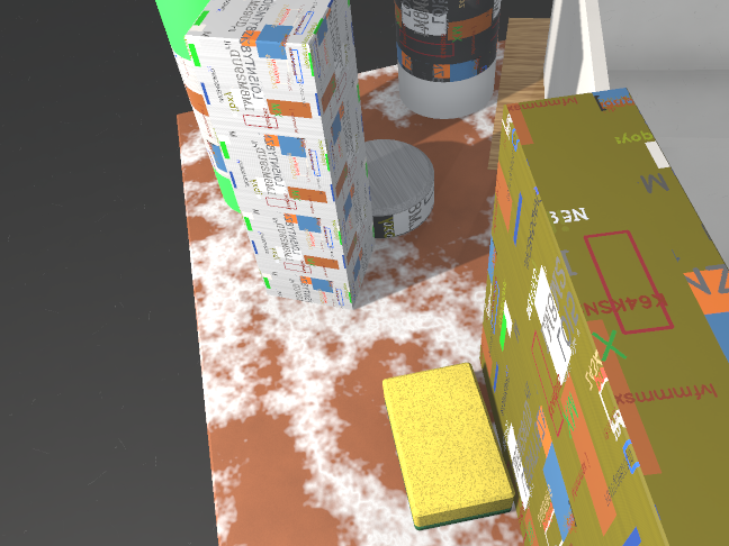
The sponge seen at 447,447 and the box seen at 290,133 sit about 20.1 cm from each other.
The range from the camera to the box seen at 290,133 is 37.5 cm.
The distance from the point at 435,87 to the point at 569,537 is 41.3 cm.
